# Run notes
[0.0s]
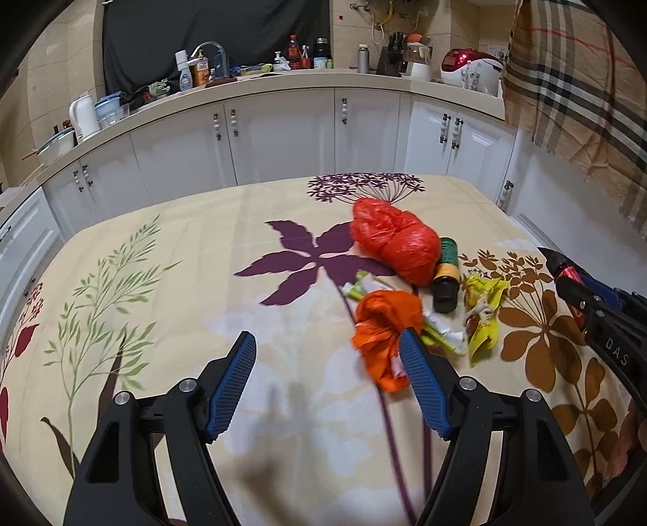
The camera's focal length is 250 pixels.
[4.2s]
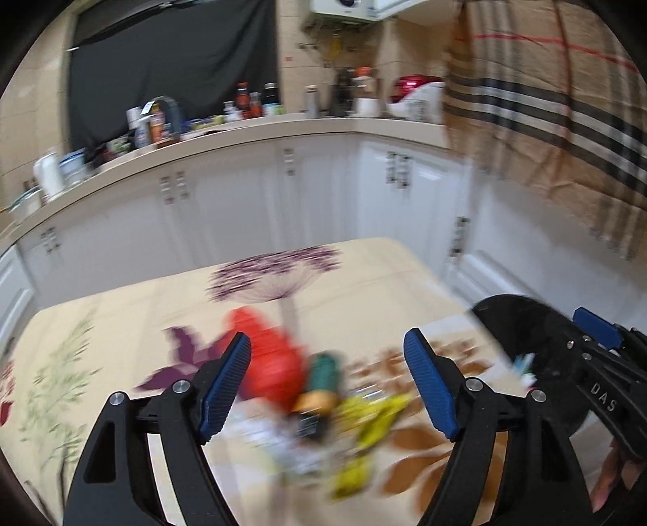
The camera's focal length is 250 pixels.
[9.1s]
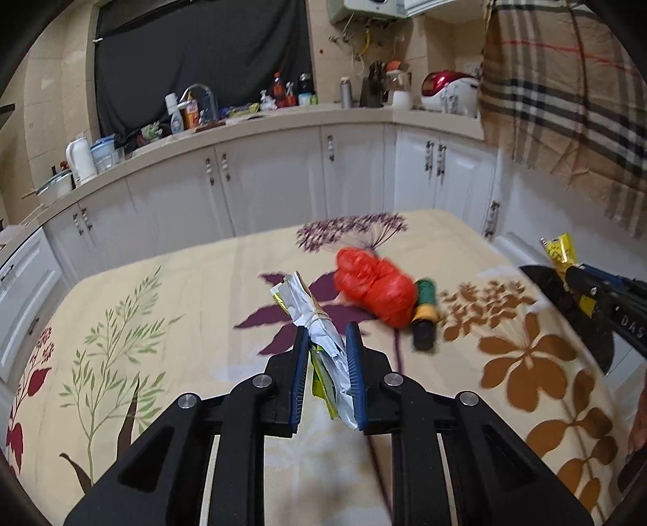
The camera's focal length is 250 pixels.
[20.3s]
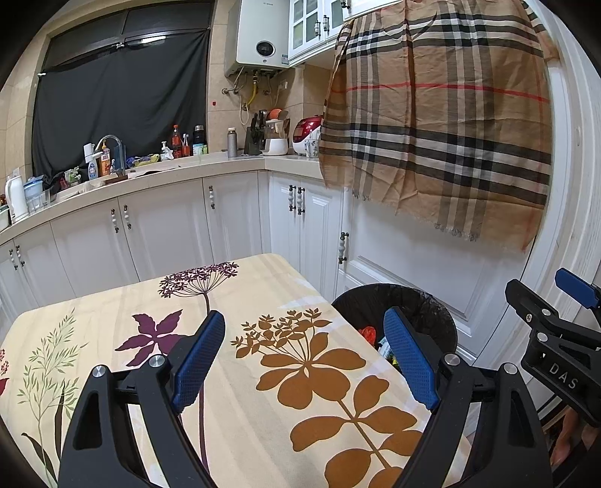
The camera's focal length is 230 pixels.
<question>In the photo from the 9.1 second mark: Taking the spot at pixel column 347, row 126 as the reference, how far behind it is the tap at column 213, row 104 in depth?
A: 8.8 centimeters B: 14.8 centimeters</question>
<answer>B</answer>
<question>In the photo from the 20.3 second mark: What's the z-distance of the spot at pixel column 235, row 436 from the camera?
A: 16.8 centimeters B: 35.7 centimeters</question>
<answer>A</answer>
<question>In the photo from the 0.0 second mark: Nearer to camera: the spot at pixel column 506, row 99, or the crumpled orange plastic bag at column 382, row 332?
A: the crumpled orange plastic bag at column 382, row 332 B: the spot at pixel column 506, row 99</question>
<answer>A</answer>
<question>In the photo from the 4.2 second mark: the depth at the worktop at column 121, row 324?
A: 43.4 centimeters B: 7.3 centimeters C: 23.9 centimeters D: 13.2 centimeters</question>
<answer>C</answer>
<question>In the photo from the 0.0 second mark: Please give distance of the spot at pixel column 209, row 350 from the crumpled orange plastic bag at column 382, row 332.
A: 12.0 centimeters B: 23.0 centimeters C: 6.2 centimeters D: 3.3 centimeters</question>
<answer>A</answer>
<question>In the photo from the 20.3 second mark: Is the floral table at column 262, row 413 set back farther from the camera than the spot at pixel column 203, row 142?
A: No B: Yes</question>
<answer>A</answer>
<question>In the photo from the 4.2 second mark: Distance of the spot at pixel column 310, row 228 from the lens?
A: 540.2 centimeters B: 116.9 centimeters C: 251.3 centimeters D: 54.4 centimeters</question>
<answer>B</answer>
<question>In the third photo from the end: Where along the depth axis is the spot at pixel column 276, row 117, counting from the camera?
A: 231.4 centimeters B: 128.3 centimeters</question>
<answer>B</answer>
